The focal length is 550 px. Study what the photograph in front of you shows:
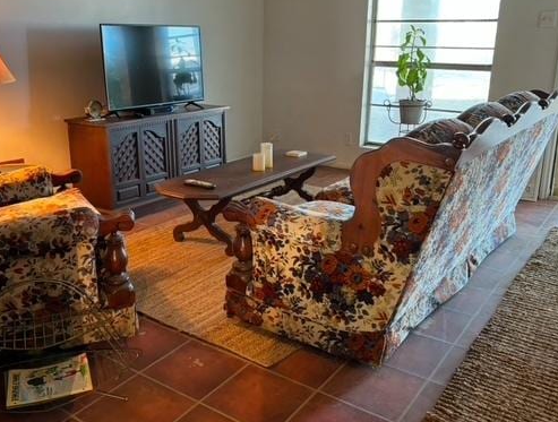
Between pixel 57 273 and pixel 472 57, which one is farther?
pixel 472 57

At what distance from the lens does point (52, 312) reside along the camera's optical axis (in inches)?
86.1

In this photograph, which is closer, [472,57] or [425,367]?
[425,367]

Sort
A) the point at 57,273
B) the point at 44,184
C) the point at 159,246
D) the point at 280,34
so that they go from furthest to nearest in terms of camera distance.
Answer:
the point at 280,34 > the point at 159,246 > the point at 44,184 > the point at 57,273

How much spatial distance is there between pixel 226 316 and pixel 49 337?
0.81 meters

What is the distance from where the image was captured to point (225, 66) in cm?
537

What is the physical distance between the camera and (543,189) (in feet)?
15.3

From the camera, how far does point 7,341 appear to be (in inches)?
84.0

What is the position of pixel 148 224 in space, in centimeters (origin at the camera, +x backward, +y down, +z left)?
(-396, 10, 95)

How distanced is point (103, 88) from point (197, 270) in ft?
6.21

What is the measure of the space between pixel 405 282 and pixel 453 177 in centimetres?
46

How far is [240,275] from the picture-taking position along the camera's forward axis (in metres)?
2.52

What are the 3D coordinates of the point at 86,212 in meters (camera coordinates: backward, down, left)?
(-2.11, 0.00, 0.75)

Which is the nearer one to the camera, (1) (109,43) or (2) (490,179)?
(2) (490,179)

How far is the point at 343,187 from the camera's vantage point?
10.1 ft

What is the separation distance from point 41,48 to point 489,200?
10.1ft

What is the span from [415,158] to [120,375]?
4.63 ft

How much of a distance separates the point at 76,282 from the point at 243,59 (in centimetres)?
390

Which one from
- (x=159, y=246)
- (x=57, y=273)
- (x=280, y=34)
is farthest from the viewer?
(x=280, y=34)

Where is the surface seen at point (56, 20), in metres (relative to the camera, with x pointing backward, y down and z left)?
(-3.78, -1.36, 1.59)

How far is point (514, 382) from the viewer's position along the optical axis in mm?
2197

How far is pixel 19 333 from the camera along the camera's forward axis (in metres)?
2.17

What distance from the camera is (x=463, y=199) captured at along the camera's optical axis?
2.12 metres
